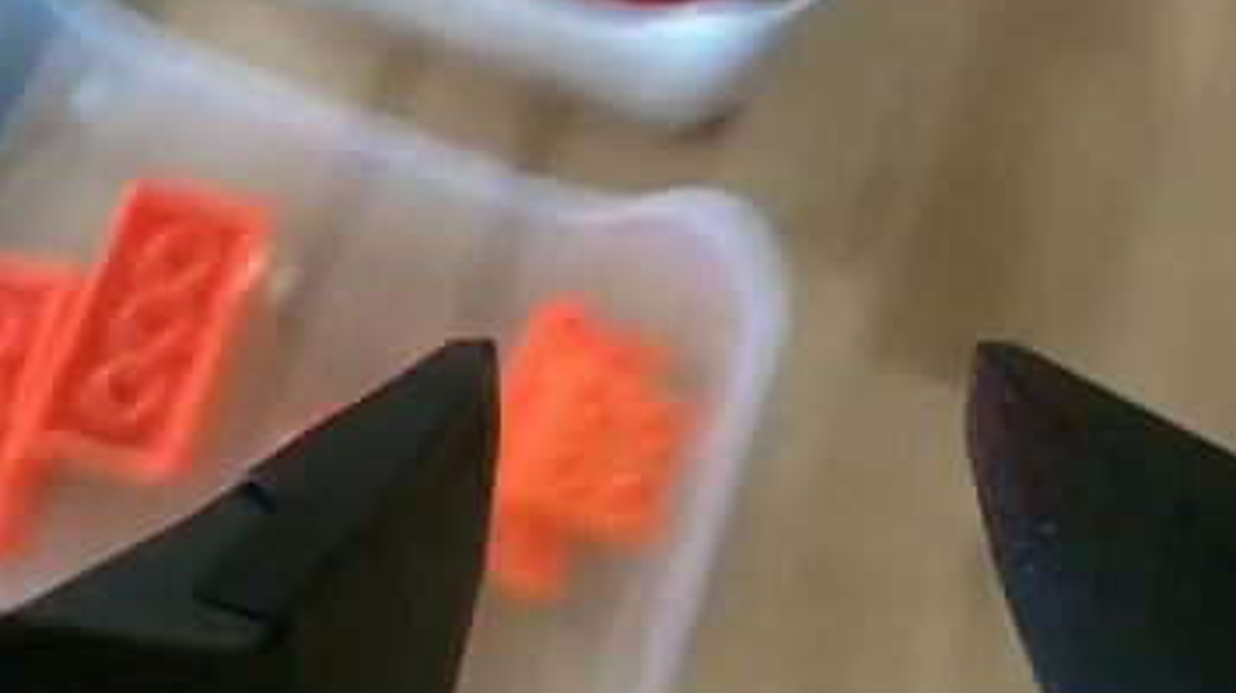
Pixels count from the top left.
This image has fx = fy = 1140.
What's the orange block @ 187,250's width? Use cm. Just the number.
3
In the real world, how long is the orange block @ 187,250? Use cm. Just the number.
6
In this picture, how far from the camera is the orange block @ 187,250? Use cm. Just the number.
26
